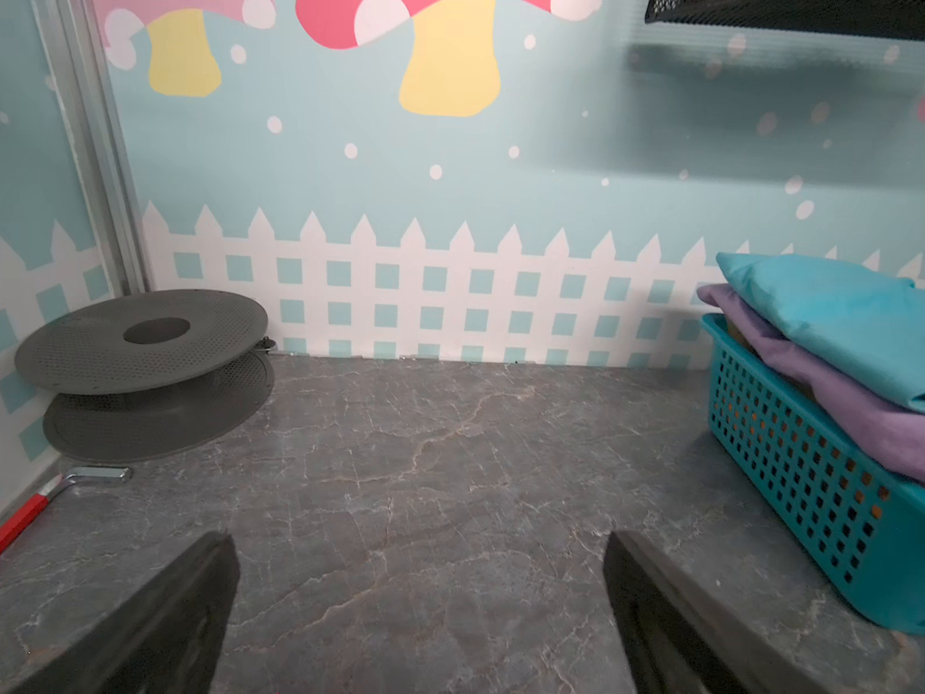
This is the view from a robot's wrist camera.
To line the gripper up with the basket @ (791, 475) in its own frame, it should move 0.285 m to the right and 0.131 m down.
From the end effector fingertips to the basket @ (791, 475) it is 0.349 m.
